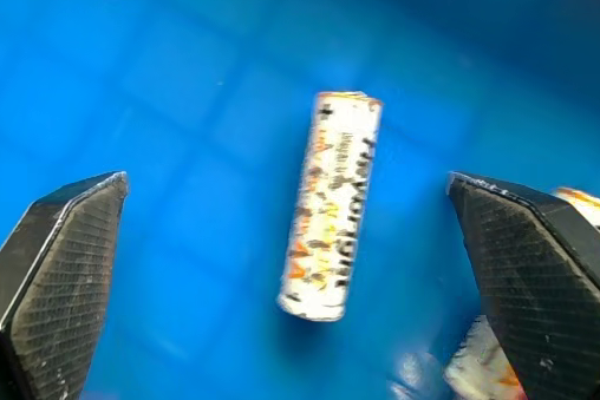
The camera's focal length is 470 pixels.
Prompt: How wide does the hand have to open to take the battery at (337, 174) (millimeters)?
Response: 14 mm

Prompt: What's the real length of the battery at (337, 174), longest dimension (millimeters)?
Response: 49 mm

